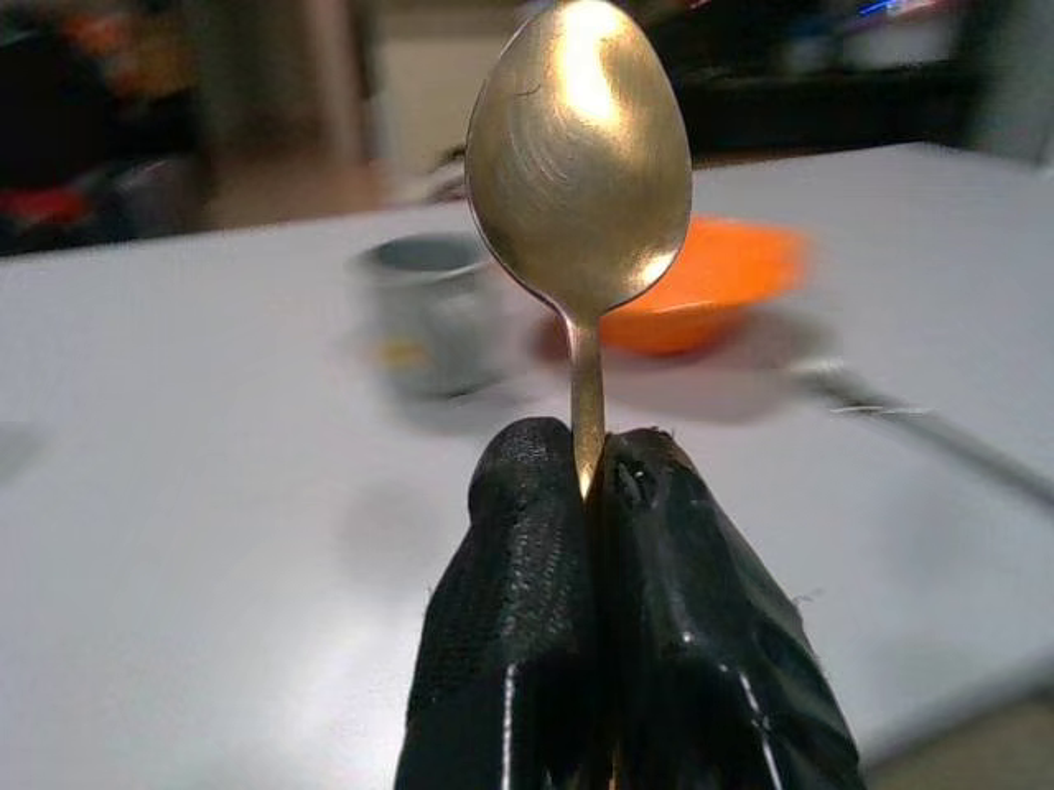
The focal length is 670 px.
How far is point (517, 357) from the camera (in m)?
0.441
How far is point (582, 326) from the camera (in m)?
0.118
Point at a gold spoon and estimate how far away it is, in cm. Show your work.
Position in the image: (577, 183)
Opposite edges: (511, 274), (690, 206)
Size in pixels = sqrt((690 - 511)^2 + (274 - 206)^2) = 191 px
Real size: about 3.5 cm
Depth = focal length * real size / size in pixels = 670 * 3.5 / 191 = 12.3 cm
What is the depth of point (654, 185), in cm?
12.1
